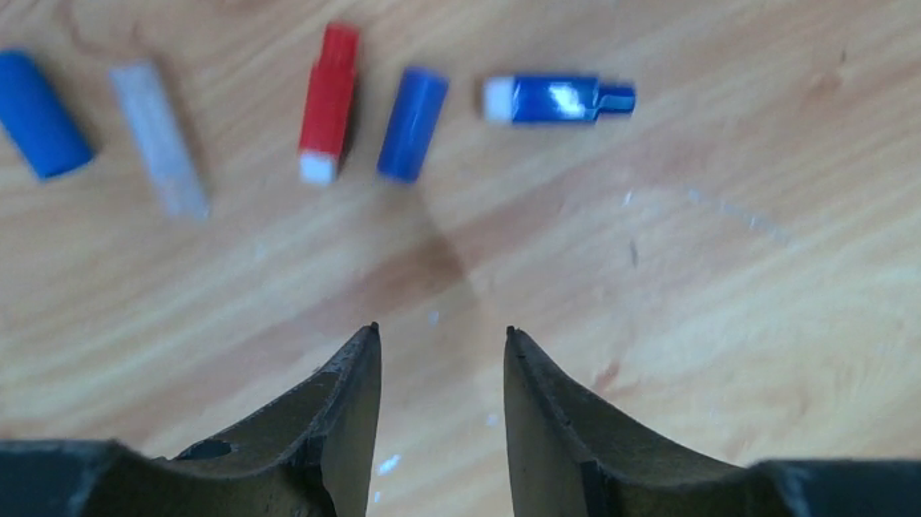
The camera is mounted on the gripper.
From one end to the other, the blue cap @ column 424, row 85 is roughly 30 millimetres.
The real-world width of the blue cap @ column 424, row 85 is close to 12 millimetres.
